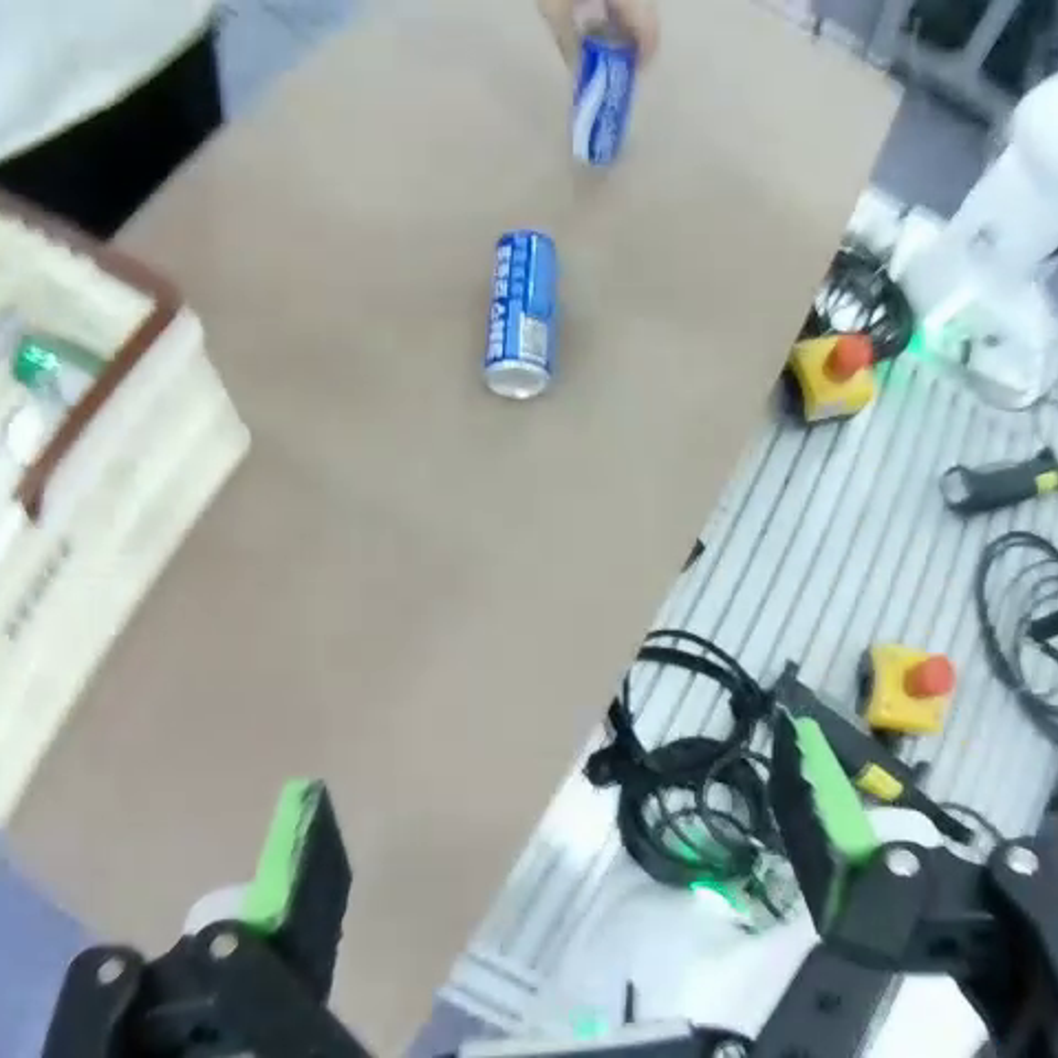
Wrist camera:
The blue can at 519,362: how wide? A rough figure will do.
My estimate is 5 cm.
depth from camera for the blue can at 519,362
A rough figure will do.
Approximately 59 cm.
